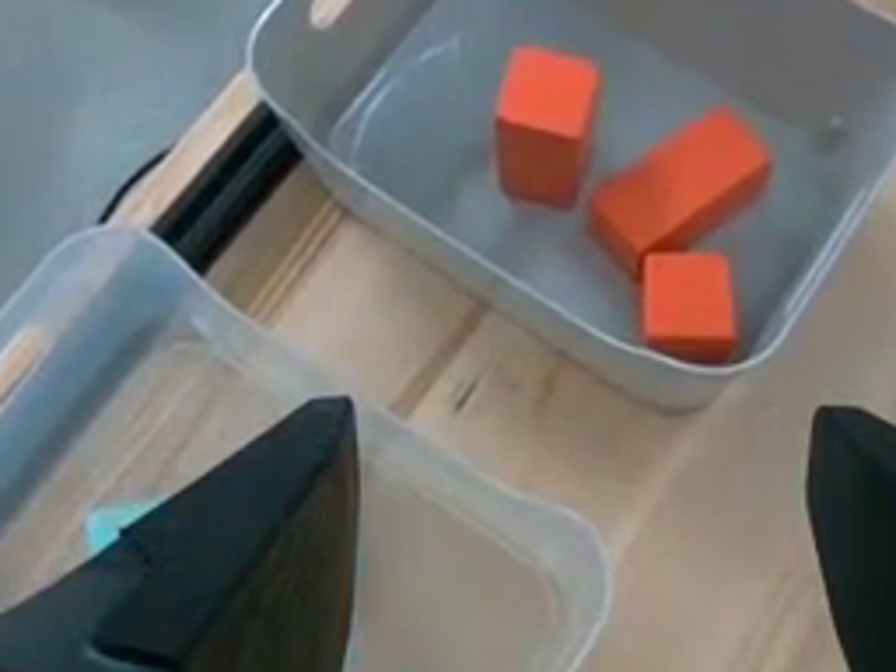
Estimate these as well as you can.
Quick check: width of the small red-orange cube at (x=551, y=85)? Approximately 3.3 cm
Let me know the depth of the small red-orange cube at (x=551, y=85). Approximately 37.7 cm
